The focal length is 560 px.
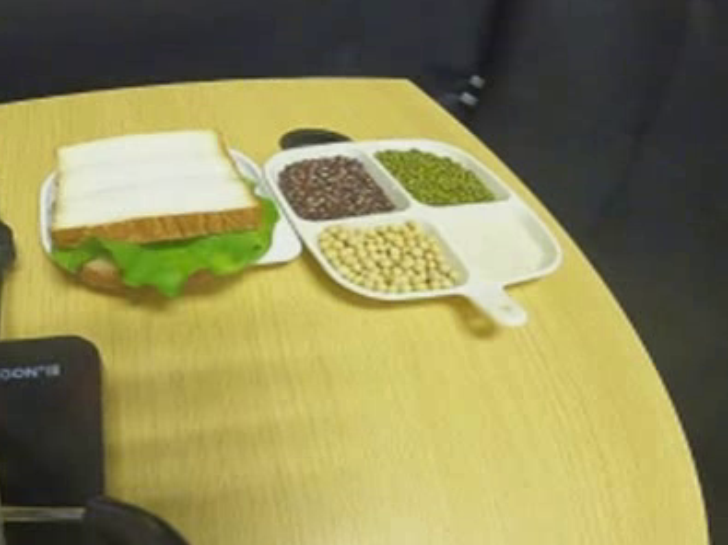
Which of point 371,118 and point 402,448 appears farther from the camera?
point 371,118

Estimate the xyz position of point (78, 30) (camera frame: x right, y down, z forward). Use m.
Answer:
(-0.247, -0.298, 0.472)

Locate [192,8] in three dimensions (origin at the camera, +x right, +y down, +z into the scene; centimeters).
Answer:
(-13.2, -32.2, 51.0)

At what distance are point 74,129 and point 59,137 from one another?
16 millimetres

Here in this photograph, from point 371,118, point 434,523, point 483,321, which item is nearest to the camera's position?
point 434,523

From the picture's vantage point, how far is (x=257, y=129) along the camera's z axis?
42.2cm

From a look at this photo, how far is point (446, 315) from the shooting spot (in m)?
0.322

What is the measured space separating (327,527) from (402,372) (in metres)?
0.098

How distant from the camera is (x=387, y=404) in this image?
10.60 inches

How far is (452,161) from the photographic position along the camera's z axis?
1.439 feet

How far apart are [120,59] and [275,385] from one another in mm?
459

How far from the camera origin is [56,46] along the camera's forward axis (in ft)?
1.554

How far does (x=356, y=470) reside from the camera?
239 mm

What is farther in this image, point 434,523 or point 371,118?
point 371,118

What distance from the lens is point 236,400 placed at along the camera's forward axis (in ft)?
0.804

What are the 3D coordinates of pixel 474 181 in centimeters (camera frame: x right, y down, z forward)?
(9.7, -8.1, 42.1)

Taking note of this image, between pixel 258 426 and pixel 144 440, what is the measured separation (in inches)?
2.06

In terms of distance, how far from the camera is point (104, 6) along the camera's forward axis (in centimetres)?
46.4

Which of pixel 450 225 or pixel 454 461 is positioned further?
pixel 450 225

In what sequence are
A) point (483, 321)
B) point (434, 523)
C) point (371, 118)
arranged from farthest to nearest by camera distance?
point (371, 118) → point (483, 321) → point (434, 523)

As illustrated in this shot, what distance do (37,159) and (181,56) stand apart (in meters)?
0.282

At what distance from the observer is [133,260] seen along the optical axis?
25.6 centimetres

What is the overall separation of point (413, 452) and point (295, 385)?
0.228 feet
